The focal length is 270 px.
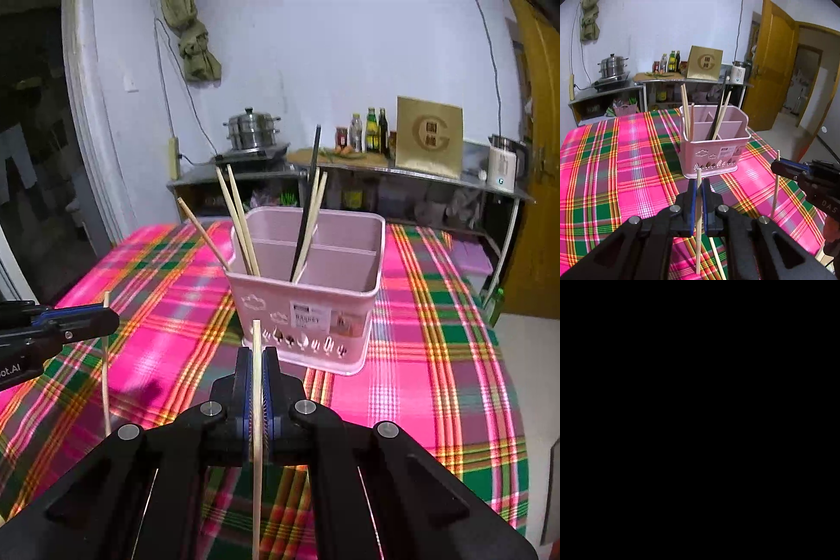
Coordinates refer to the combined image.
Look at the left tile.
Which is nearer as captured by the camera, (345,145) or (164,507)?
(164,507)

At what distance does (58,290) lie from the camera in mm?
1699

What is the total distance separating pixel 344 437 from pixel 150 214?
4.532 feet

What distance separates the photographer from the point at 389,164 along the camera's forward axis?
1.002 metres

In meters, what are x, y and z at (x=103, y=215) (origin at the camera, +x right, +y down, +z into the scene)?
(-0.911, -0.348, 1.130)

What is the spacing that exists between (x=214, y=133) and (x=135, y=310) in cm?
152.6

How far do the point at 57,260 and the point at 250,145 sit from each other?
2.481m

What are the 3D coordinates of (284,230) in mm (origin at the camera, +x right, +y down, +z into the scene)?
(6, -57, 303)

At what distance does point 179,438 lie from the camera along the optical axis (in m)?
0.061

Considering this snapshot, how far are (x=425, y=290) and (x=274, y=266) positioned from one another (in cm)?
24.9

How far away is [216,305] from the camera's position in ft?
1.251

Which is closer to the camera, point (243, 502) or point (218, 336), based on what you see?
point (243, 502)

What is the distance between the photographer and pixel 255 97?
131.0 centimetres

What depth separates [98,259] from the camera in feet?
6.390

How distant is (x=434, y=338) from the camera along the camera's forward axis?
289mm

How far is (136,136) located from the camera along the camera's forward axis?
993mm

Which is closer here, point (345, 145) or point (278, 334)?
point (278, 334)
